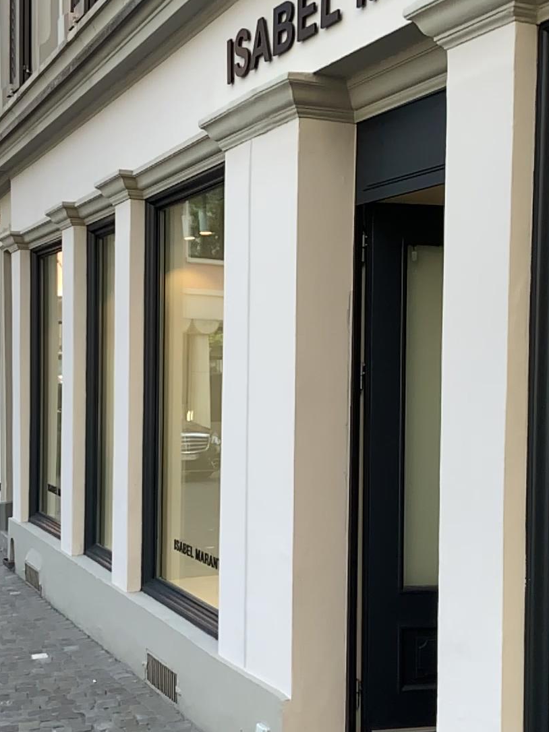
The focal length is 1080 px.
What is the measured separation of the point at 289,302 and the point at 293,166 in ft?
1.70

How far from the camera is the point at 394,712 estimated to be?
4164 millimetres

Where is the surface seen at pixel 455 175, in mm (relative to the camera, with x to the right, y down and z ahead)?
(517, -542, 3080)

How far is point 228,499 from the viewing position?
4624 mm

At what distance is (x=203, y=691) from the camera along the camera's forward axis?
15.4 feet

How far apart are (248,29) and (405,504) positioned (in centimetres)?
199

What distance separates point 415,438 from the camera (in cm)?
416

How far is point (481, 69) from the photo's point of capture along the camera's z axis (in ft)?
9.93

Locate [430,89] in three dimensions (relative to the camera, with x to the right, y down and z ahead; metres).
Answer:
(0.54, -0.95, 3.74)

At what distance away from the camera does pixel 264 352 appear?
4346 millimetres

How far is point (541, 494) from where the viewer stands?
2938mm

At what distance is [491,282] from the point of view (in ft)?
9.93

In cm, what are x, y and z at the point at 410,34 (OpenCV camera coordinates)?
(44, -107, 349)

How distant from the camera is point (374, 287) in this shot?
4.21m
